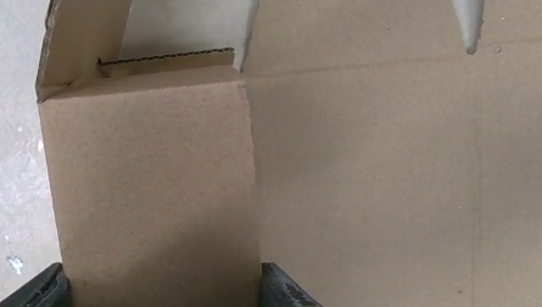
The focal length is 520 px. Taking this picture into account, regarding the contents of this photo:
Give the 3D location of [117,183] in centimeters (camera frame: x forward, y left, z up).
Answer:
(12.1, 3.7, -0.7)

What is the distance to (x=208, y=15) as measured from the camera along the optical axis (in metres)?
0.20

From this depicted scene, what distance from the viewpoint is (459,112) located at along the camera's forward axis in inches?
8.76

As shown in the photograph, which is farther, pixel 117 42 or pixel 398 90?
pixel 398 90

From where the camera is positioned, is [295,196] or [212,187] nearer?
[212,187]

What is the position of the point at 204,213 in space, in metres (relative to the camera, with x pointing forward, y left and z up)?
(0.126, 0.017, -0.015)

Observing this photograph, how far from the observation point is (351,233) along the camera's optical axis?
0.738 feet

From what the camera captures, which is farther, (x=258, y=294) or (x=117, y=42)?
(x=117, y=42)

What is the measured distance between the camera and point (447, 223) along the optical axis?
0.751 feet

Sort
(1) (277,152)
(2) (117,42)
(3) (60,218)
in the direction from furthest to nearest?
(1) (277,152) → (2) (117,42) → (3) (60,218)

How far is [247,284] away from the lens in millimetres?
131

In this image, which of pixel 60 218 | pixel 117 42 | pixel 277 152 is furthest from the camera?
pixel 277 152

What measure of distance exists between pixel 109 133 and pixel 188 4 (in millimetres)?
100

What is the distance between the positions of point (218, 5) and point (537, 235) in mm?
163

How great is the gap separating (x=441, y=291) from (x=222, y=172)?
0.15 metres

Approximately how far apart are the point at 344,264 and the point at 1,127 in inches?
6.06

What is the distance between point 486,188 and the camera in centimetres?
22.9

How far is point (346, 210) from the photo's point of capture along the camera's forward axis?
0.22 metres

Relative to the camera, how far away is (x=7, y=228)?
0.681 ft

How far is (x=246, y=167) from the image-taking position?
12.6 centimetres

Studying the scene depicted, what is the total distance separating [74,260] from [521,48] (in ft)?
0.62

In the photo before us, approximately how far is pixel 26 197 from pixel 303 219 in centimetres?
11.7

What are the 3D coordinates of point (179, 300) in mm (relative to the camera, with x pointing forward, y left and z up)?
(128, 23, -37)
